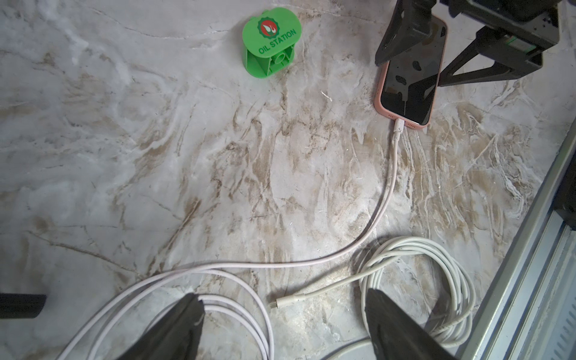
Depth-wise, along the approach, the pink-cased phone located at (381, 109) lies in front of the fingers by 196 millimetres.
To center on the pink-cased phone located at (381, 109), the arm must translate right.
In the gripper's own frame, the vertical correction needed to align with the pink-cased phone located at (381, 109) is 56 millimetres up.
